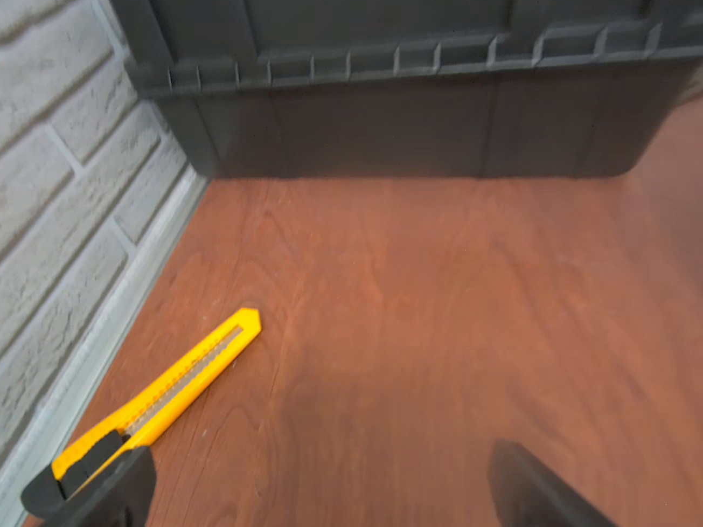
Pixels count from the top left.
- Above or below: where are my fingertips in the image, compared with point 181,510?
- above
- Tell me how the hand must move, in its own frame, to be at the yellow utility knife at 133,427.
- left by 4.8 inches, down by 4.3 inches and forward by 3.8 inches
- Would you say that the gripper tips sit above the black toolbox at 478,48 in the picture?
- no
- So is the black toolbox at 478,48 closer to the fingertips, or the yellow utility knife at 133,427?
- the yellow utility knife
